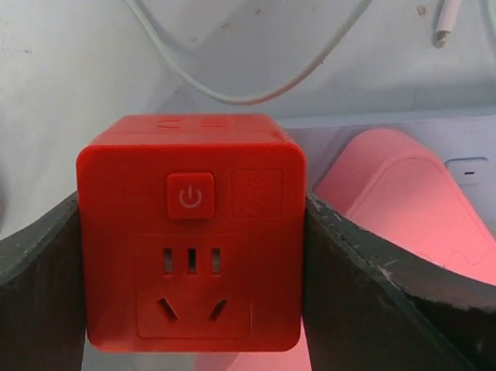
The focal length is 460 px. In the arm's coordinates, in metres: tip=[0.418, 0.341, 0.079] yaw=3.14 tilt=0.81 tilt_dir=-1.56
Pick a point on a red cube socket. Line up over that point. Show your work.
Red cube socket: at (193, 179)
Where the gripper would land: (193, 196)
Gap right in the picture ≈ 0.000 m
Gap up in the picture ≈ 0.012 m
Picture right, in the arm's axes = (cos(yaw), sin(yaw)) = (cos(3.14), sin(3.14)) = (-1.000, 0.002)
Picture up, in the arm's axes = (-sin(yaw), cos(yaw)) = (-0.002, -1.000)
Move = gap right × picture right + gap up × picture up = 0.000 × (-1.000, 0.002) + 0.012 × (-0.002, -1.000) = (0.000, -0.012) m
New position = tip + move = (0.418, 0.341) + (0.000, -0.012) = (0.418, 0.329) m
Distance to move = √(0.000² + (-0.012)²) = 0.012 m
Lined up before the move (within 0.02 m)? 0.012 < 0.02, so yes
